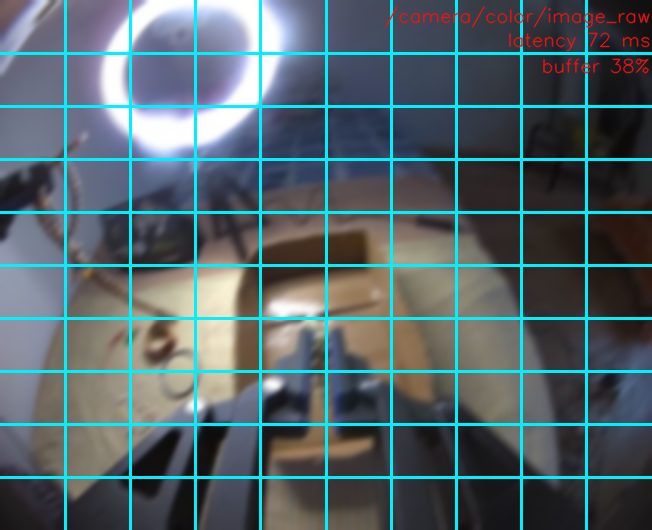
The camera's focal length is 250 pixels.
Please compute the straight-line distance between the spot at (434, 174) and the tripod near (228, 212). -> 50.7 centimetres
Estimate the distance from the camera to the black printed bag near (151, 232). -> 40.3 centimetres
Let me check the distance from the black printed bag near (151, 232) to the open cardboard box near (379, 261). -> 41.7 centimetres
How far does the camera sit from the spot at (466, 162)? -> 130.3 centimetres
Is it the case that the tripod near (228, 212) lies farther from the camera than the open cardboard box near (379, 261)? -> yes
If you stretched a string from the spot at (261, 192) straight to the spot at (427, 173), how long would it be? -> 43.0 centimetres
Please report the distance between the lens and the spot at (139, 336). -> 33.2 centimetres
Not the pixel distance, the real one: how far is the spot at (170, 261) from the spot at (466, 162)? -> 165.3 centimetres
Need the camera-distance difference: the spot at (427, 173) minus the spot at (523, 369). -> 35.3 centimetres
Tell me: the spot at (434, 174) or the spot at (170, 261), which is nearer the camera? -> the spot at (170, 261)
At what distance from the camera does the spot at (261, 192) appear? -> 59.8 centimetres
